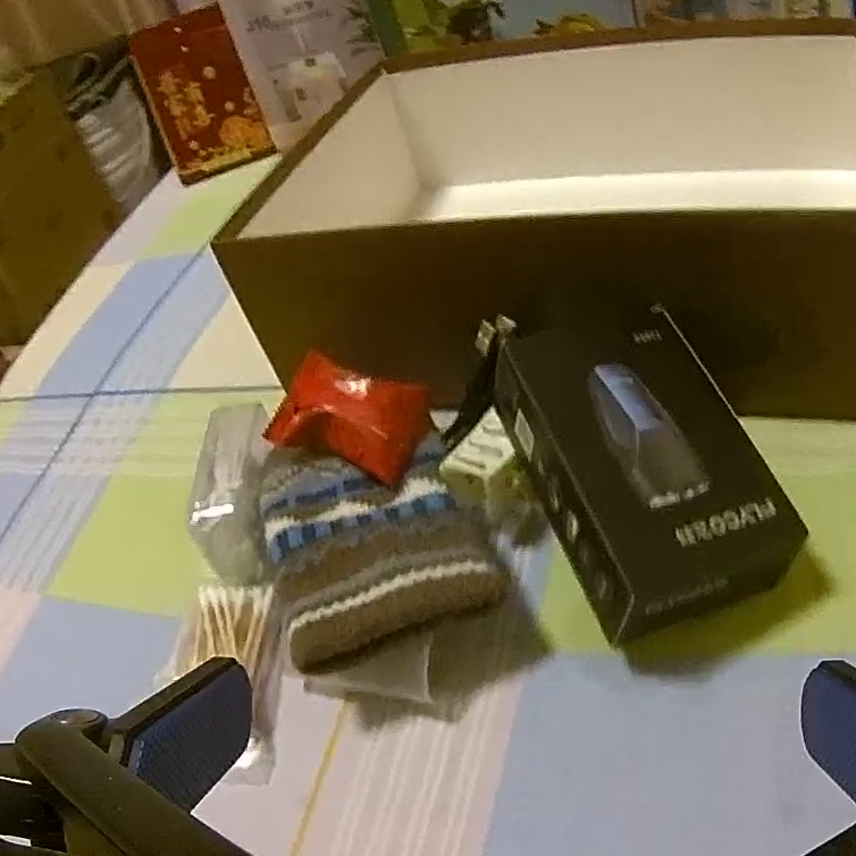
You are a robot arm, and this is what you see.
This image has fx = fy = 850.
Operator: Width of the red packet greater than 2 cm?
Robot: Yes
Operator: From where this photo was taken, how far away is the striped knit sock? Report lengths in centimetres. Digits only.
Robot: 33.9
Operator: distance camera the red packet
Report lengths in centimetres. Digits only.
Robot: 37.2
Operator: Distance, the black product box at (648,472) to the brown open box at (585,290)? Report lengths in centimetres. Digits only.
Robot: 10.6
